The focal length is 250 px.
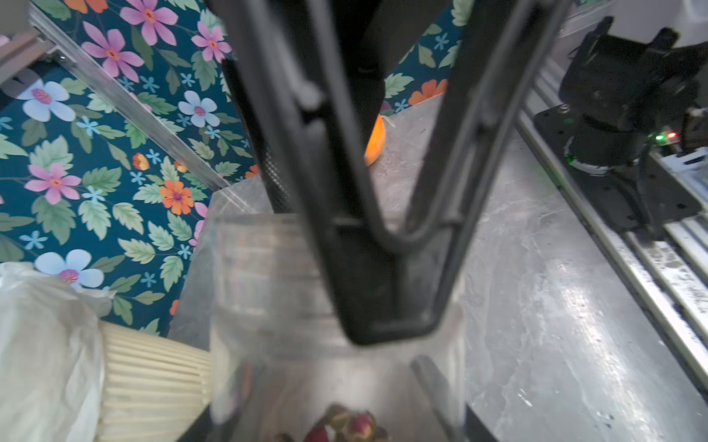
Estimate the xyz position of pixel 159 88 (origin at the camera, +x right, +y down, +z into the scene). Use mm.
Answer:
(-395, -273, 535)

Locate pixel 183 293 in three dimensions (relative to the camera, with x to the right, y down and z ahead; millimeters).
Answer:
(-359, 149, 557)

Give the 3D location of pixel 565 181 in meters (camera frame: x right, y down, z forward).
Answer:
(0.306, -0.054, 0.337)

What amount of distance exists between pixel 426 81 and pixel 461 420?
2.003ft

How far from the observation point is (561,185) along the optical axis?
13.46 inches

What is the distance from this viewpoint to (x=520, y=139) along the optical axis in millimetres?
403

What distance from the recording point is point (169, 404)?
0.545 feet

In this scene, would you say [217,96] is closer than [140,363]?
No

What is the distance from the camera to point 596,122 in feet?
0.892

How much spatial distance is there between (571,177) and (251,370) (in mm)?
441

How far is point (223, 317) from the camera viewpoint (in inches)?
3.00

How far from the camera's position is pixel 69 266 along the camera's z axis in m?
0.415

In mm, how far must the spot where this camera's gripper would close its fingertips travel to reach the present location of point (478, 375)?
255

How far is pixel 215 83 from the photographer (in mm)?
533

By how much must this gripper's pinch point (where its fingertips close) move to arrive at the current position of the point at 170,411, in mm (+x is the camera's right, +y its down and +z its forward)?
(-114, 68, 69)

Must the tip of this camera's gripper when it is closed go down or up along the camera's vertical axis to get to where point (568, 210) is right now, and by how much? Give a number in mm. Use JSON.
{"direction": "up", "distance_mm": 66}

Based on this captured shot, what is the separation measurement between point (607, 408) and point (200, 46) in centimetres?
75.1

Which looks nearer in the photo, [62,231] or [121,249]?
[62,231]

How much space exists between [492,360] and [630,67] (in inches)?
11.49

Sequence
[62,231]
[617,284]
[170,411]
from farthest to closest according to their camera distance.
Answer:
1. [62,231]
2. [617,284]
3. [170,411]

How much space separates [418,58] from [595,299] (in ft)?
1.573

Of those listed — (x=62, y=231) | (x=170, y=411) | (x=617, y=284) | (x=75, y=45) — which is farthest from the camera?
(x=75, y=45)

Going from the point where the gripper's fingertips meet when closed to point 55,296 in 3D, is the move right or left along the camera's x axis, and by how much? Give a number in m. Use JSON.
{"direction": "left", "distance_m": 0.153}

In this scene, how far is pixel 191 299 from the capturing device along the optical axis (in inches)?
20.98

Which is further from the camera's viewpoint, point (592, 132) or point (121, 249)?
point (121, 249)

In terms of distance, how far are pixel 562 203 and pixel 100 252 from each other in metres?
0.758

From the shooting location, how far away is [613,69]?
229mm
